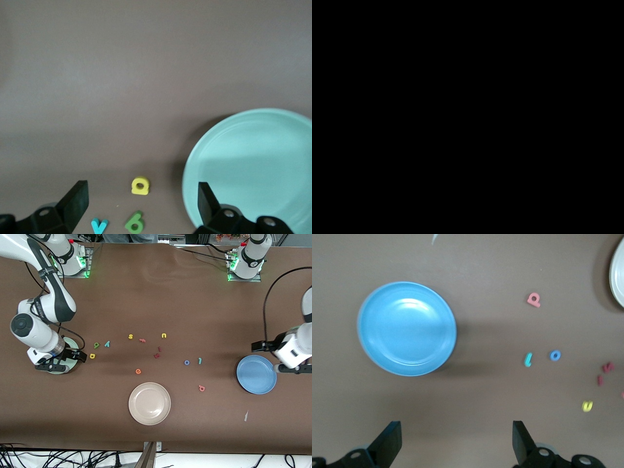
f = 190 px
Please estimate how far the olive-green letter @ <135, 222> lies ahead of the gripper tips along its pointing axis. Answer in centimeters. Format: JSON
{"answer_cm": 10.3}
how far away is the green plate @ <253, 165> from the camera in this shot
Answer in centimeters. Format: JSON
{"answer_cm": 25.7}
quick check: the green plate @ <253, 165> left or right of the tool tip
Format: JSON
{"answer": "right"}
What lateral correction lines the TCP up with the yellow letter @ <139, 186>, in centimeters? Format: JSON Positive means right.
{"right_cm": -1.4}
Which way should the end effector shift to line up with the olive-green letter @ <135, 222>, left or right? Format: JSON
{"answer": "left"}
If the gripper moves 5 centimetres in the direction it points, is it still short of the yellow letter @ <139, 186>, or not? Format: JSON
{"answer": true}
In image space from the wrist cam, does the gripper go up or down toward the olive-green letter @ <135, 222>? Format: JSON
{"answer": "down"}
